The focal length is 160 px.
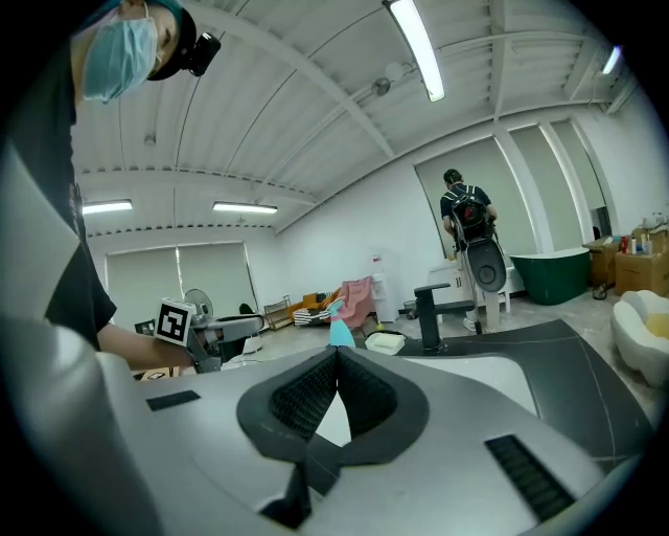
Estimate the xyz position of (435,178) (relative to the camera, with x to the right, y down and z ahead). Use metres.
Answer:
(1.660, -1.516, 2.178)

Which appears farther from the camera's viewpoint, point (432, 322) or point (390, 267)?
point (390, 267)

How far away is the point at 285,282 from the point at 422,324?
15.062 ft

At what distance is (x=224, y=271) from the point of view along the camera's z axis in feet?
11.471

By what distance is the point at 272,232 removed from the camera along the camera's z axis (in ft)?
14.986

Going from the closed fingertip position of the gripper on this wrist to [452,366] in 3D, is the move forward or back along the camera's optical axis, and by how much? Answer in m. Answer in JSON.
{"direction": "forward", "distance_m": 0.195}

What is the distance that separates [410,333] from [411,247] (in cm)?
141.5

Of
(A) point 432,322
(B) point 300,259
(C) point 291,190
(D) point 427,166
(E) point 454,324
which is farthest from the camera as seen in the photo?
(B) point 300,259

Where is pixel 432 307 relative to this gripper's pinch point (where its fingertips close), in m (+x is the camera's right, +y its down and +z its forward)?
(0.271, 0.053, 0.283)

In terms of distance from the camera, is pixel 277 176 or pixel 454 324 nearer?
pixel 454 324

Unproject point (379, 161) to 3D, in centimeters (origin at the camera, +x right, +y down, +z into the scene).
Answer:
(77.4, -190.1, 243.3)

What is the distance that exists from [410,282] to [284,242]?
356.9cm

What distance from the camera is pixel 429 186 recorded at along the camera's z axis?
7.436ft

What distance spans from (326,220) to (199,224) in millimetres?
3025

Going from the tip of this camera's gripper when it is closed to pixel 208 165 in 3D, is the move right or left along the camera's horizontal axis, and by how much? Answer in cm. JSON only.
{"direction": "left", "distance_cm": 175.8}

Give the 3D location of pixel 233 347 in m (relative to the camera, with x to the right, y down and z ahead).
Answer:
(-0.204, 0.155, 0.262)

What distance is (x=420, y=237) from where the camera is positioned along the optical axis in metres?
2.441

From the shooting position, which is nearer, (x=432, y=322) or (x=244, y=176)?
(x=432, y=322)

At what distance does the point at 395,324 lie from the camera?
2426 mm

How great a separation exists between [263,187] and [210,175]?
3.032 ft

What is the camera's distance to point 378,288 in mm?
2587

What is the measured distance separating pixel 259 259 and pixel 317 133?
3.458 metres

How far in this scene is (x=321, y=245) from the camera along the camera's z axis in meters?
3.710

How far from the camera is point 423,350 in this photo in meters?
0.410

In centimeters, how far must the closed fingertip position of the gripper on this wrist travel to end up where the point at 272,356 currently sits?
276.5

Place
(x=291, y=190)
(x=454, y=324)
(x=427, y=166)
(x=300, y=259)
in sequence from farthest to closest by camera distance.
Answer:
1. (x=300, y=259)
2. (x=291, y=190)
3. (x=427, y=166)
4. (x=454, y=324)

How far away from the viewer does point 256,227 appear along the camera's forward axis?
4198 millimetres
